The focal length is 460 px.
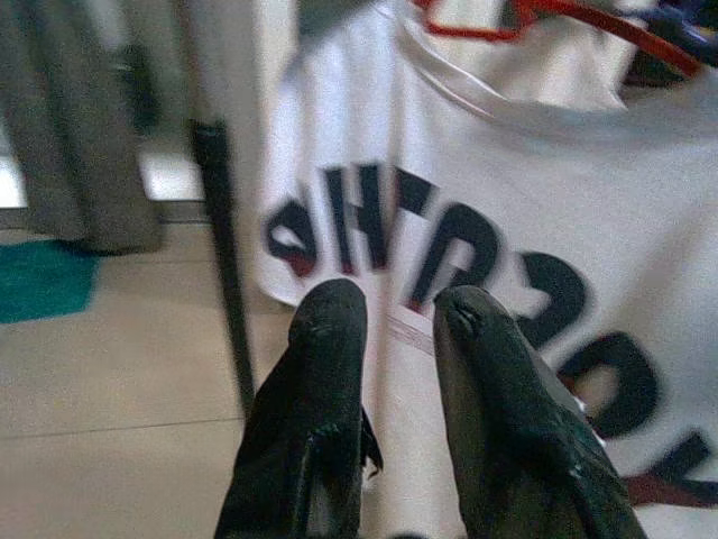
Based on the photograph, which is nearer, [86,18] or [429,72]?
[429,72]

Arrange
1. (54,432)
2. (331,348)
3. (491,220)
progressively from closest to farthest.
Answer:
(331,348)
(491,220)
(54,432)

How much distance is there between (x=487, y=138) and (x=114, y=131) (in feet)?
3.158

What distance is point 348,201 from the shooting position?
1.118ft

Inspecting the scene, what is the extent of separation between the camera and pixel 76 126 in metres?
0.941

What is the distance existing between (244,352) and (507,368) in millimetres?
416

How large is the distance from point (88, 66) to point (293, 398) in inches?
42.52

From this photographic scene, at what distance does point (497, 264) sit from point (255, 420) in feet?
0.793

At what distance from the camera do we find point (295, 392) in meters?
0.065

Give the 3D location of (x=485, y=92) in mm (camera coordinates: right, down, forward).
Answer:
(70, -102, 257)

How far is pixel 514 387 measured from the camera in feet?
0.210

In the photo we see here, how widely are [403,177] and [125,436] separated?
0.779 m

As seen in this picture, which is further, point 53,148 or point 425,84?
point 53,148

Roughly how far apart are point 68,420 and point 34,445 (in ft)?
0.204

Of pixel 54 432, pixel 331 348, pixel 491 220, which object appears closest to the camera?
pixel 331 348

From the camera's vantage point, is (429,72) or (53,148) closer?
(429,72)

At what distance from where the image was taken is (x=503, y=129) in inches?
10.32

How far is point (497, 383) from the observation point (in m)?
0.065

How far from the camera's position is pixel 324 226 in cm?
35.7

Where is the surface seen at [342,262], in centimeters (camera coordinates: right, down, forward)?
(-1.6, -0.7, 35.7)

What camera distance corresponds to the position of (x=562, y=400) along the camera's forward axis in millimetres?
64

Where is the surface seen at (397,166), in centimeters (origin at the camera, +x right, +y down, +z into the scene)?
(2.4, -7.1, 30.8)

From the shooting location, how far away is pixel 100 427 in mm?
825
